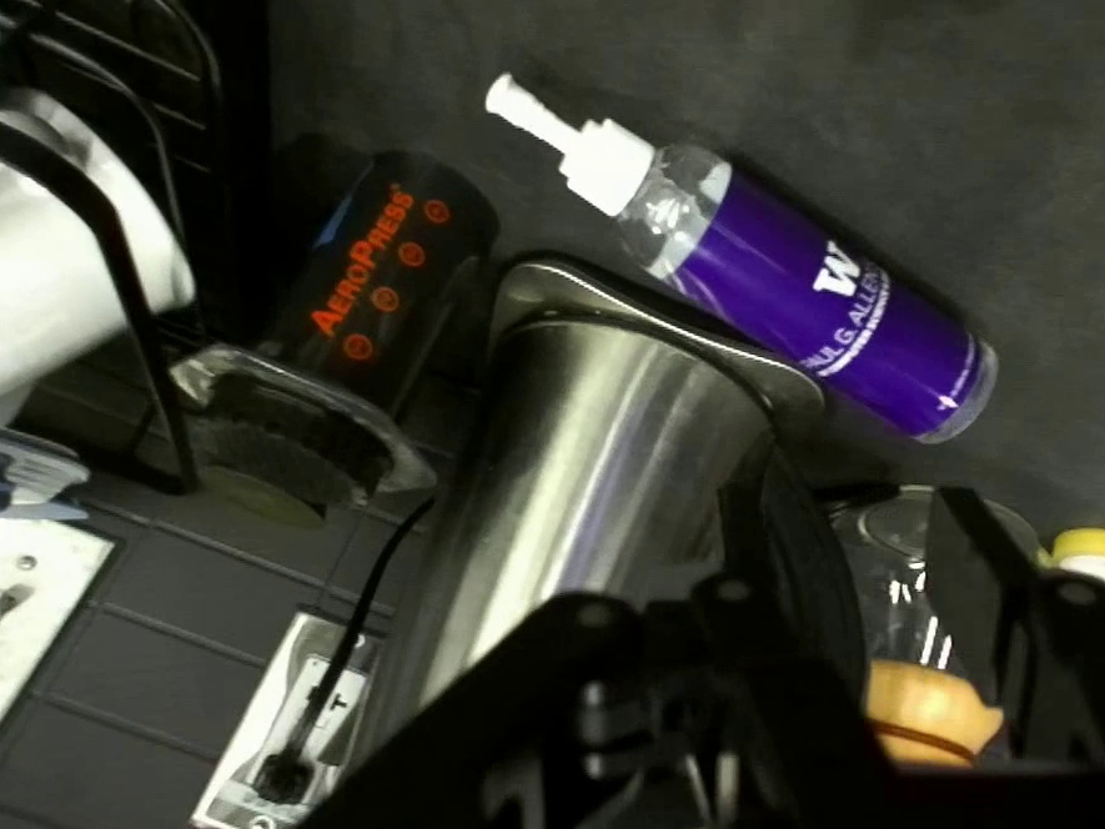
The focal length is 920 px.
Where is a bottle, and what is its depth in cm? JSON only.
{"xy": [719, 239], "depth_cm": 30.2}
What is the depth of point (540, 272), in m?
0.413
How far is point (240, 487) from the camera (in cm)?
41.6
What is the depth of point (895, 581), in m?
0.494
